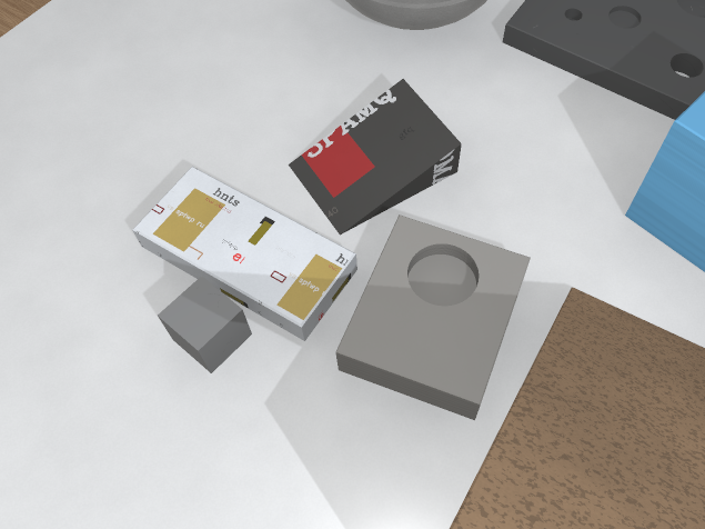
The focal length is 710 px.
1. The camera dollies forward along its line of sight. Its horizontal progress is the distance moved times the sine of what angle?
approx. 31 degrees
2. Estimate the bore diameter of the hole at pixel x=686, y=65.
approx. 1.7 centimetres
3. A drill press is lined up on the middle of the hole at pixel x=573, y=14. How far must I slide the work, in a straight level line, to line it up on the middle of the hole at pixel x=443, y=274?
approx. 17.7 centimetres
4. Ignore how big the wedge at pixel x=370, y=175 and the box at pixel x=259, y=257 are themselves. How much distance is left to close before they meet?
approx. 1.1 centimetres
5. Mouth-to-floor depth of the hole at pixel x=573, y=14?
approx. 0.6 centimetres
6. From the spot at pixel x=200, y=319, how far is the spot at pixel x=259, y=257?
approx. 3.8 centimetres
